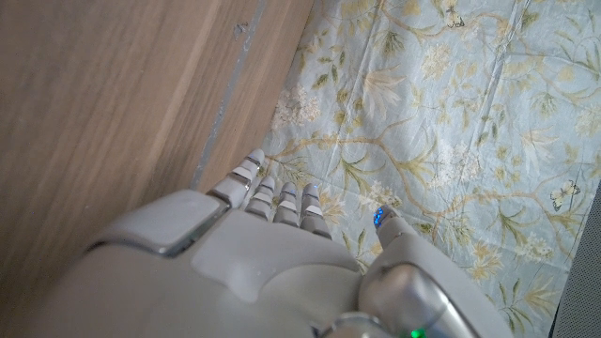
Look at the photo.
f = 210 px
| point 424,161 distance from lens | 0.510 m. |
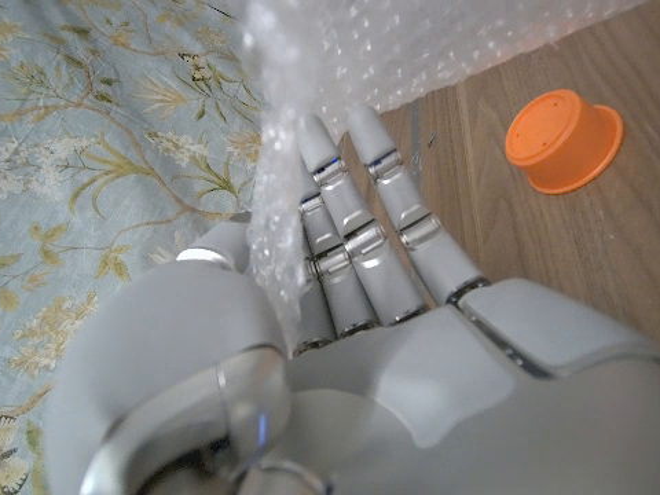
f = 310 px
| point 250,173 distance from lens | 0.601 m. |
